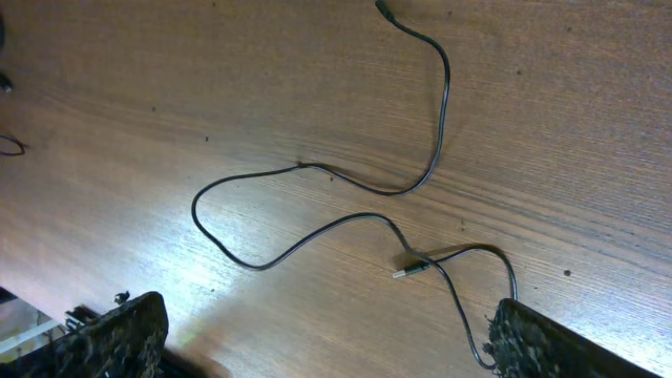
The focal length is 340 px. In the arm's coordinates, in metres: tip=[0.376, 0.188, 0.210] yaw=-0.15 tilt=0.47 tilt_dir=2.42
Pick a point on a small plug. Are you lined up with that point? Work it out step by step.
Small plug: pixel (406, 272)
Spot straight below the gripper: (434, 188)
Offset right in the picture ≈ -0.020 m
Offset up in the picture ≈ -0.080 m
Picture right, in the arm's axes = (cos(yaw), sin(yaw)) = (cos(-0.15), sin(-0.15)) = (0.989, -0.149)
Picture up, in the arm's axes = (-sin(yaw), cos(yaw)) = (0.149, 0.989)
Move = offset right * picture right + offset up * picture up = -0.020 * (0.989, -0.149) + (-0.080) * (0.149, 0.989) = (-0.032, -0.076) m
Goal = tip + move = (0.376, 0.188) + (-0.032, -0.076) = (0.344, 0.112) m
Length of the move = sqrt((-0.032)^2 + (-0.076)^2) = 0.082 m
Lined up (within 0.02 m)? 0.082 >= 0.02, so no
